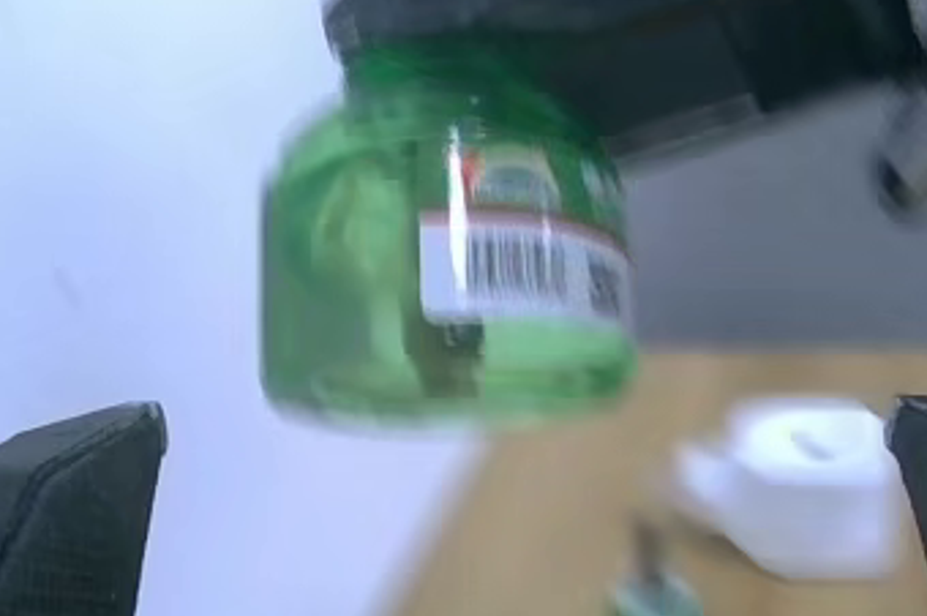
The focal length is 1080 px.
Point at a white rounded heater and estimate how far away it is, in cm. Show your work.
Pixel: (792, 486)
Endpoints: (786, 396), (786, 579)
Apparent size = 579 − 396 = 183 px
Actual size ≈ 6.7 cm
Depth = focal length × actual size ÷ apparent size = 1080 × 6.7 ÷ 183 = 39.5 cm
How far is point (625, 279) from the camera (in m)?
0.125
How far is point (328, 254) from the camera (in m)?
0.115
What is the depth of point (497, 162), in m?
0.113
